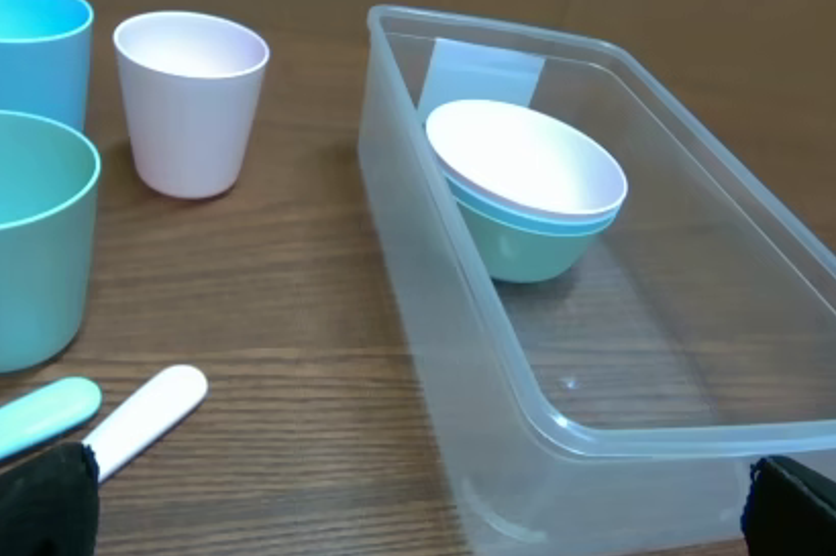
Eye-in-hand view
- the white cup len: 10.2 cm
